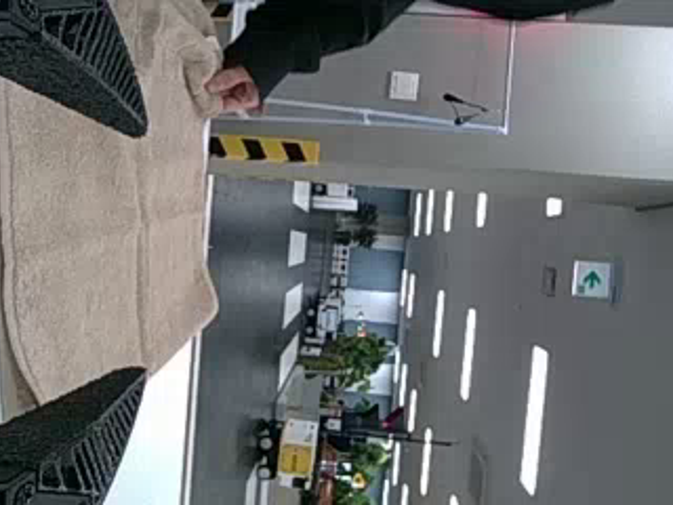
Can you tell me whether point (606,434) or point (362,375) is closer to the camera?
Point (606,434).
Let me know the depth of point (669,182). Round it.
2.0 m.
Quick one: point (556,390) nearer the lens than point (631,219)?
No.
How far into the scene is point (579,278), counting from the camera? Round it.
3.0 m.
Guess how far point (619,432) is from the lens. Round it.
2.8 m.
